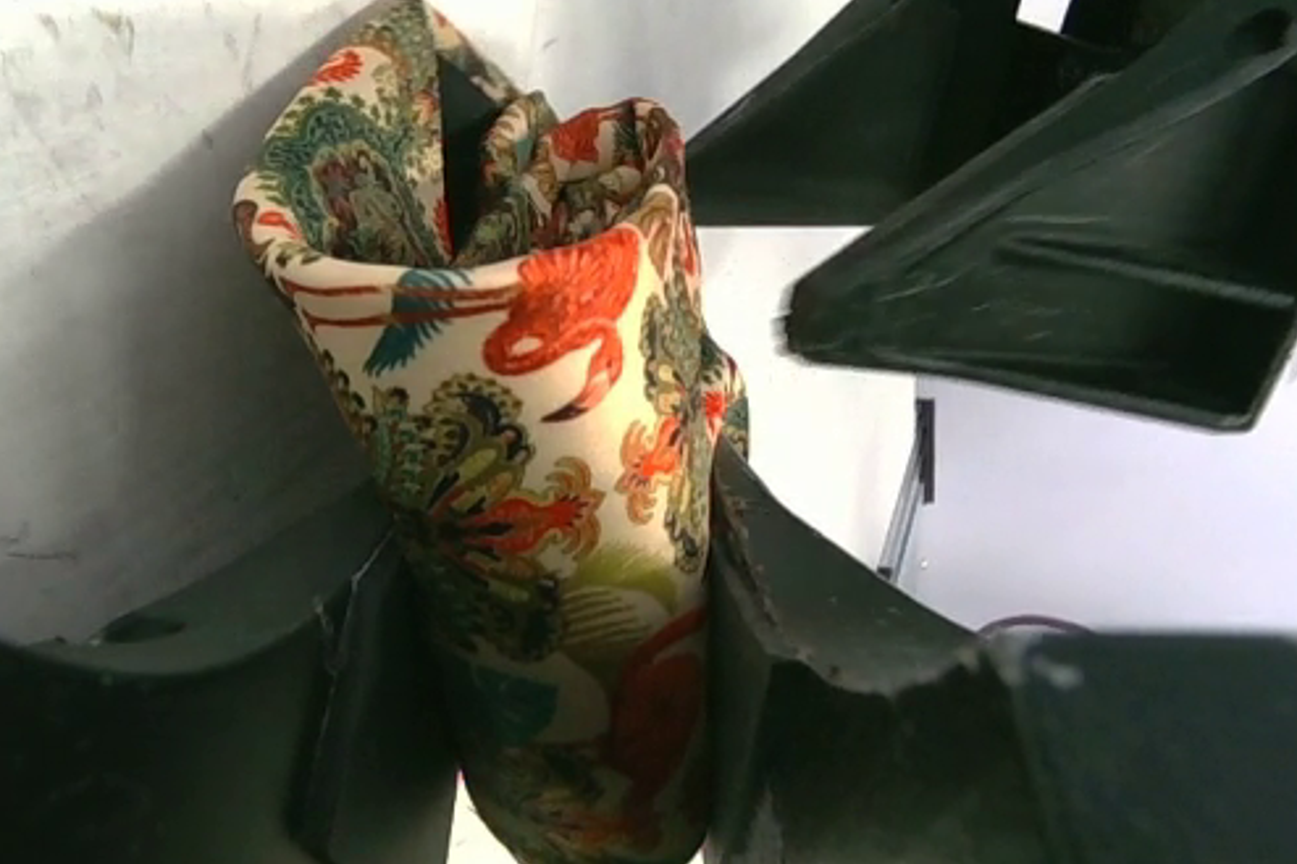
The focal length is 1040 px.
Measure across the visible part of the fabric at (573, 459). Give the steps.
True span ≈ 10.3 cm
Edge pixels: (387, 8), (708, 787)
Apparent span = √((708 - 387)² + (787 - 8)²) = 843 px
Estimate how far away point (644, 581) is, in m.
0.093
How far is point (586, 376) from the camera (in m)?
0.082
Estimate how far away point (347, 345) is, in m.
0.080
